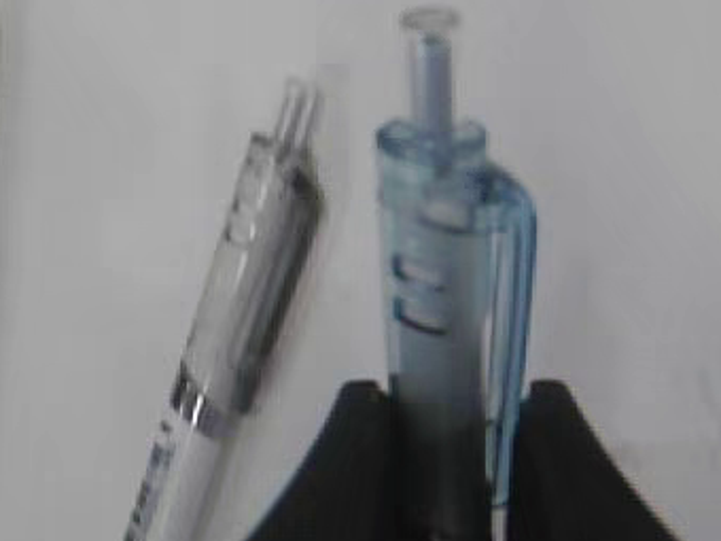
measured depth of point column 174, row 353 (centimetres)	20.1
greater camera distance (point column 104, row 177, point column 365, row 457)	point column 104, row 177
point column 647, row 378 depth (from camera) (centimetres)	18.7
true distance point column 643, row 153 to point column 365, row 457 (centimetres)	10.5
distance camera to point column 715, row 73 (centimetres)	18.0
